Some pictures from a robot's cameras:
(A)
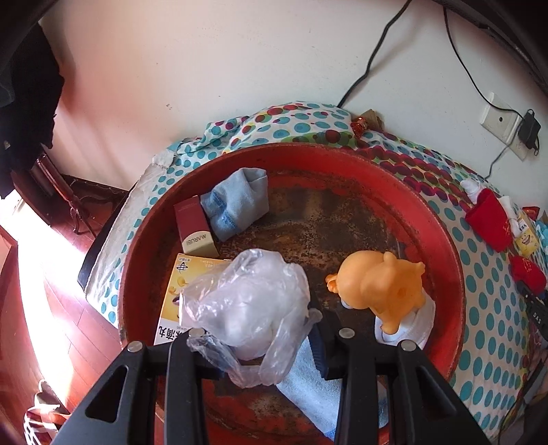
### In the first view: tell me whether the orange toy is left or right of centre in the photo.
right

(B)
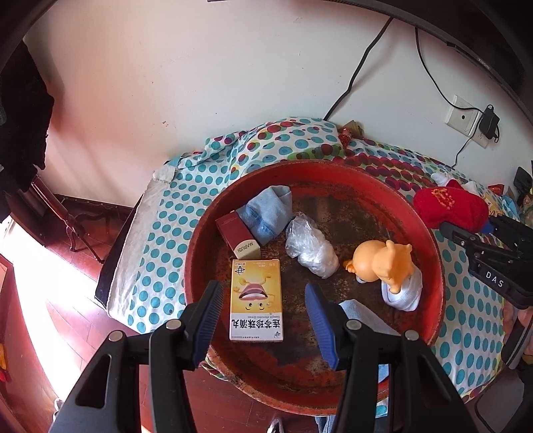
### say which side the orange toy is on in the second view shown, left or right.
right

